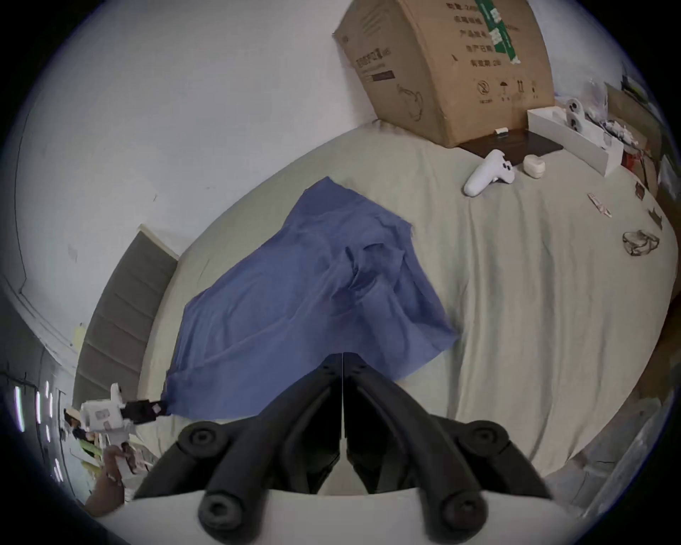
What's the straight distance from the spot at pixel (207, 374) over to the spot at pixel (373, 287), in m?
roughly 0.382 m

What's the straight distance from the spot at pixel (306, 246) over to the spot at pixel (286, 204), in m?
roughly 0.266 m

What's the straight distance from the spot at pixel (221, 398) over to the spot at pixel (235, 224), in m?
roughly 0.665 m

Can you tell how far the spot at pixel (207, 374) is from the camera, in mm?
Close to 327 mm.

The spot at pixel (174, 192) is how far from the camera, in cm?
Estimated at 84.6 cm.

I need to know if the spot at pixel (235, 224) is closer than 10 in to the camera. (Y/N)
N

